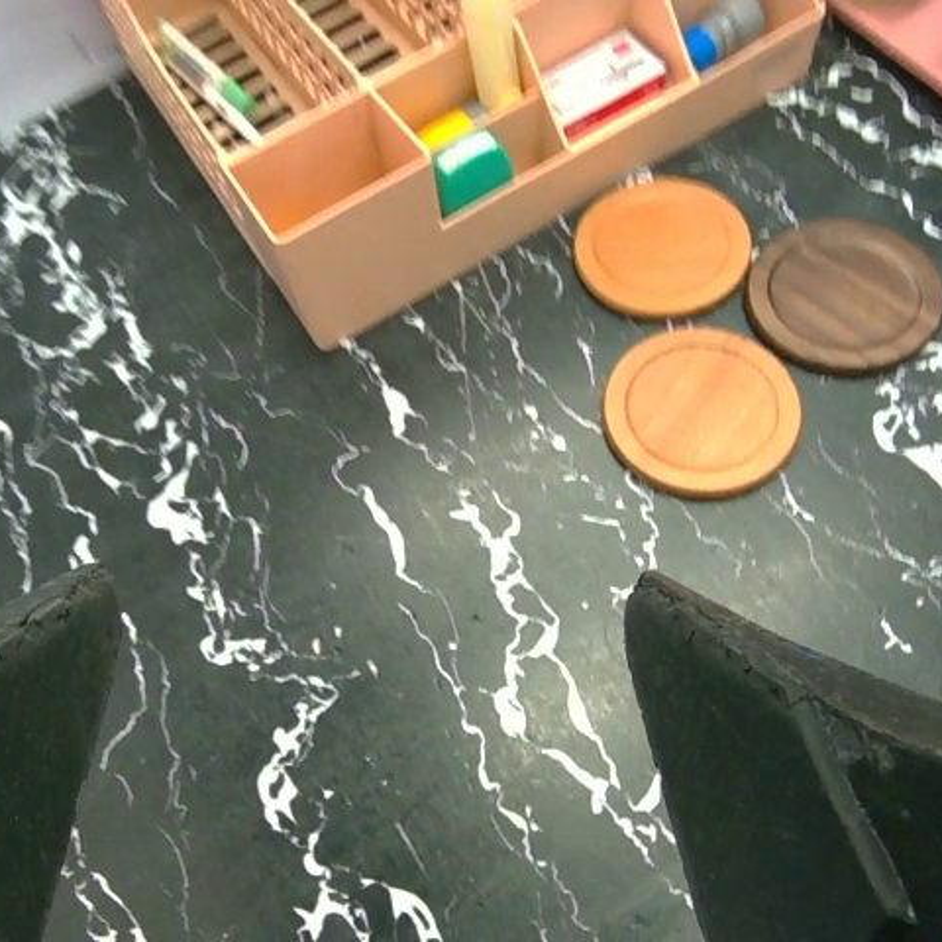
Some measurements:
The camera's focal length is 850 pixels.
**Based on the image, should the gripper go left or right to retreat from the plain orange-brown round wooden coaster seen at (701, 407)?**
left

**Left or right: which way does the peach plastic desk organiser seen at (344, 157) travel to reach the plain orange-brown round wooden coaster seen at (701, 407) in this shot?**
right

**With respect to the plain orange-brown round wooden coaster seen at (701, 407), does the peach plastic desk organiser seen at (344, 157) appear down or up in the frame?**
up

